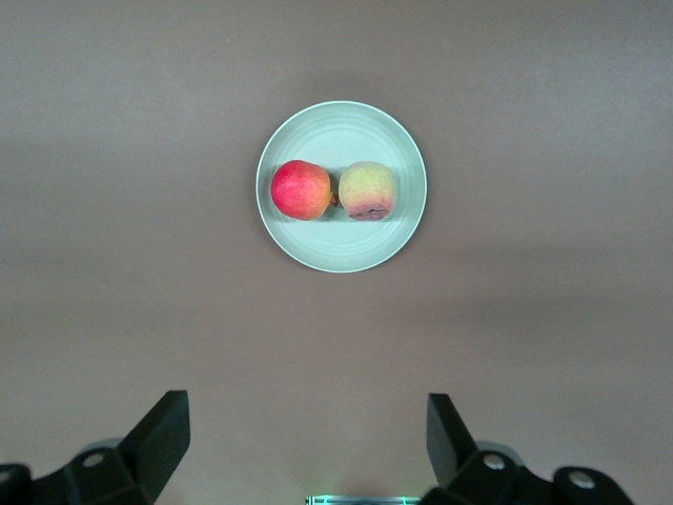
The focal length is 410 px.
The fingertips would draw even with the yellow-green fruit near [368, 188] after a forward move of 33 centimeters.
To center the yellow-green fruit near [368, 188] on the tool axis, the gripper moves 5 centimeters to the right and 10 centimeters up.
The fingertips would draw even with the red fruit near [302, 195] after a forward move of 34 centimeters.
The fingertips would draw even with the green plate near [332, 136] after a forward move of 40 centimeters.
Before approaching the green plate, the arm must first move 1 centimeter to the right and 17 centimeters up.
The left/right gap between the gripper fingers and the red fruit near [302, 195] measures 3 centimeters to the left.
